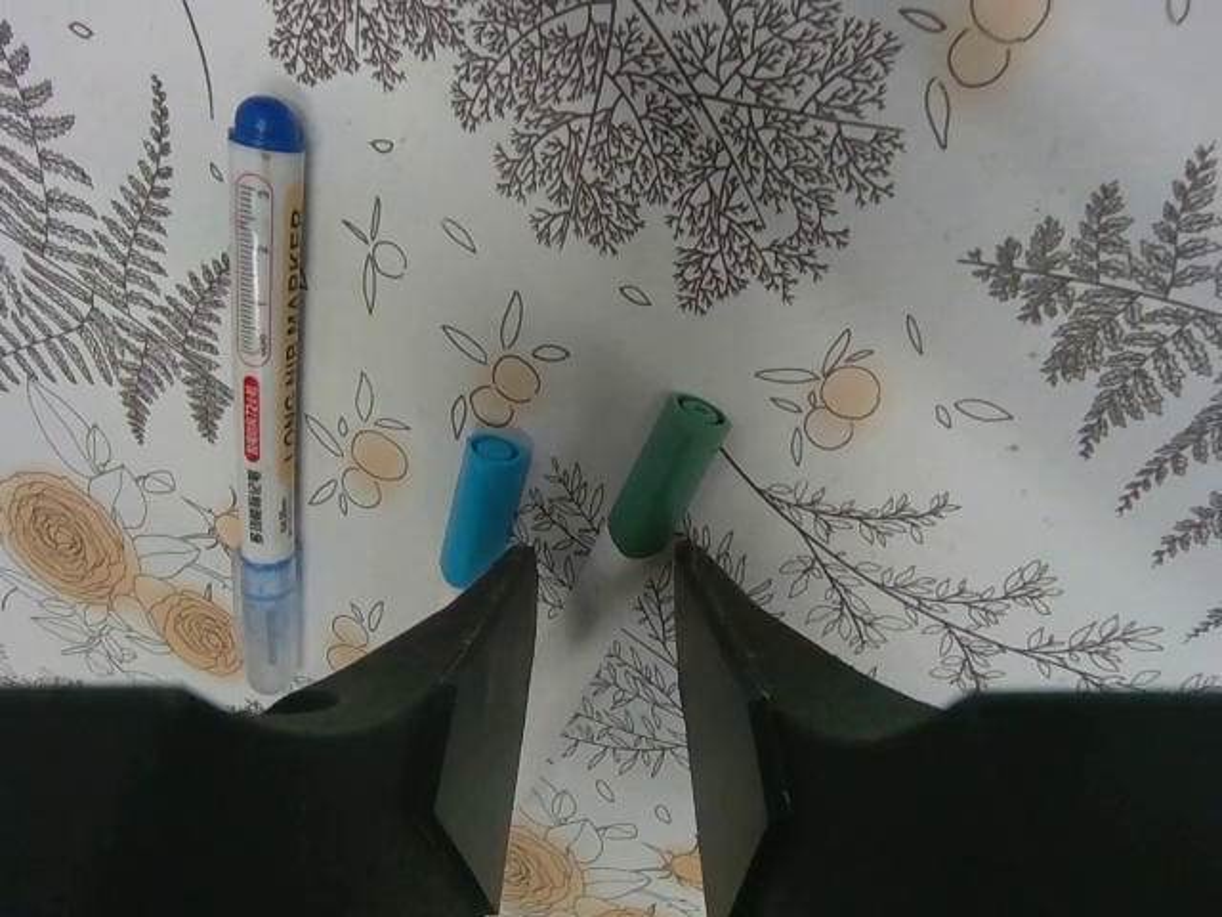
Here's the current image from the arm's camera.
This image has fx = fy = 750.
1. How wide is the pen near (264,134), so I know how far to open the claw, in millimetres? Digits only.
11
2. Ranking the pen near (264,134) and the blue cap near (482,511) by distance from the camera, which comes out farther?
blue cap
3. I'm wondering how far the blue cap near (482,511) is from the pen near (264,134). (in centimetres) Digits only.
7.5
